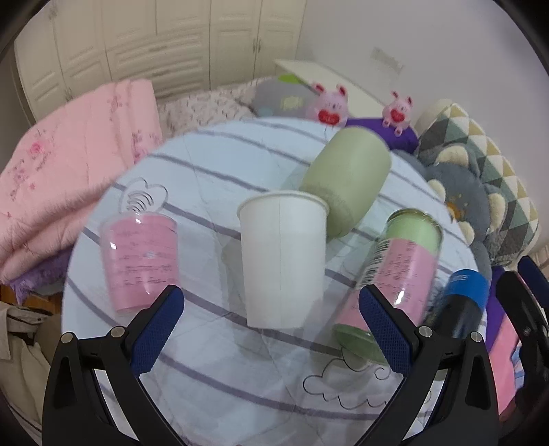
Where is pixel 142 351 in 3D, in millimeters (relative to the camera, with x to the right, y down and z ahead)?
(-50, 49, 61)

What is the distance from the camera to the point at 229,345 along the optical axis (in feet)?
0.481

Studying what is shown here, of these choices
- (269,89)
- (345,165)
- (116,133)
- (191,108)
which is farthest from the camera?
(191,108)

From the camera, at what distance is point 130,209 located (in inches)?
7.60

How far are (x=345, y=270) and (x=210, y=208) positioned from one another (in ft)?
0.479

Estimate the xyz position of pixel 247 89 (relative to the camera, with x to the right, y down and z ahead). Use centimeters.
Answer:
(-13.6, -82.3, 108.1)

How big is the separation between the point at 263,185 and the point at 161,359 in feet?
0.657

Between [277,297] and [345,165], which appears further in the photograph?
[345,165]

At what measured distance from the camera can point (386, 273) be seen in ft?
0.448

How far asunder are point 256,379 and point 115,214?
21.5 centimetres

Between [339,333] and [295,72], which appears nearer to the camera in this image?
[339,333]

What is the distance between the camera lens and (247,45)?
125.1 cm

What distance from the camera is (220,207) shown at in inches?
8.22

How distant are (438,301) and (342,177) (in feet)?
0.561

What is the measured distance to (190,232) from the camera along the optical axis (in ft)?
0.627

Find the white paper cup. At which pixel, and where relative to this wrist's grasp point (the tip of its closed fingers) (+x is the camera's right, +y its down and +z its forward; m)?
[281, 257], offset (0.008, -0.015, 0.002)

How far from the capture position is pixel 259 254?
0.136 m

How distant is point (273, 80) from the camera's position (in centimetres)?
99.1
